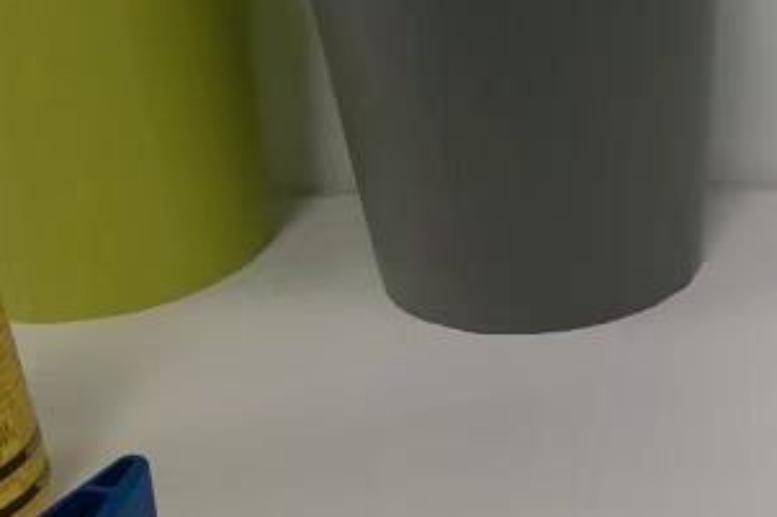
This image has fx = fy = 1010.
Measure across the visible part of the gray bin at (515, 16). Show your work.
Real size ≈ 16.0 cm
Edge pixels: (328, 57), (710, 26)
Size in the image = √((710 - 328)² + (57 - 26)²) = 383 px
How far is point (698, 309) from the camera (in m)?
0.439
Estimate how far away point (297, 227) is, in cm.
57.5
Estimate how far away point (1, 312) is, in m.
0.324
